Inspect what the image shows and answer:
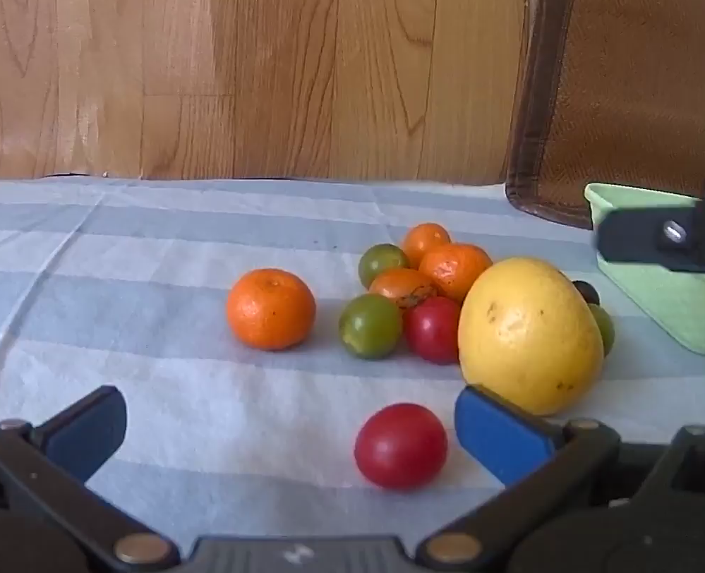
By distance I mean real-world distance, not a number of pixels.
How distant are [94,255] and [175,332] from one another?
10.2cm

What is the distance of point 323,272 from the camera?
11.92 inches

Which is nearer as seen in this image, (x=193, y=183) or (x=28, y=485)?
(x=28, y=485)

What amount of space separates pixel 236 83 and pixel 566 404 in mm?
387

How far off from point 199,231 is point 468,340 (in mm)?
205

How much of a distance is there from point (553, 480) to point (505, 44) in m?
0.47

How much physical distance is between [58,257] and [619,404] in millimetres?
314

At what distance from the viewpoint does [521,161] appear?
19.81 inches

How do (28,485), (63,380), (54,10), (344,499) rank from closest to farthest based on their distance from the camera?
(28,485), (344,499), (63,380), (54,10)

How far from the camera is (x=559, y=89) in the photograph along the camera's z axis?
18.22 inches

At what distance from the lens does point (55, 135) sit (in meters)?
0.43

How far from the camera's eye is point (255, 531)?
0.479ft

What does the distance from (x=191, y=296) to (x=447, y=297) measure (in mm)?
127

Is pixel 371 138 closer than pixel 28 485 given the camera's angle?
No

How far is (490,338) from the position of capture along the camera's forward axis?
197 mm

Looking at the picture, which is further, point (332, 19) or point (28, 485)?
point (332, 19)

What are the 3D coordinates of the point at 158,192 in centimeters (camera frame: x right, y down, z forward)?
(-15.9, -7.7, 40.7)

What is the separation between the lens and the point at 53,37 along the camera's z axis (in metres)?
0.40

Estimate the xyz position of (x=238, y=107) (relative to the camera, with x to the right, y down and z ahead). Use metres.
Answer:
(-0.102, -0.163, 0.453)

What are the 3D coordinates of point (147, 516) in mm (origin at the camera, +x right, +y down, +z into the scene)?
(-62, 73, 144)

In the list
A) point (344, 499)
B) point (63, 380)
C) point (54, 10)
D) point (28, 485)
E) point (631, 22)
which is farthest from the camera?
point (631, 22)

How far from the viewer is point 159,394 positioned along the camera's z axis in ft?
0.64

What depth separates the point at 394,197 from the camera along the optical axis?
0.47m
